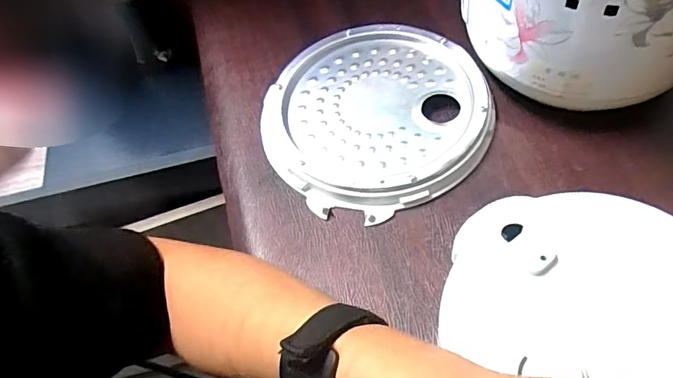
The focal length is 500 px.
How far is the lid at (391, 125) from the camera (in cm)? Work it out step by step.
Edge pixels: (259, 125), (495, 125)
Real size ≈ 20.5 cm
Apparent size = 495 - 259 = 236 px
Depth = focal length · real size / apparent size = 500 · 20.5 / 236 = 43.4 cm
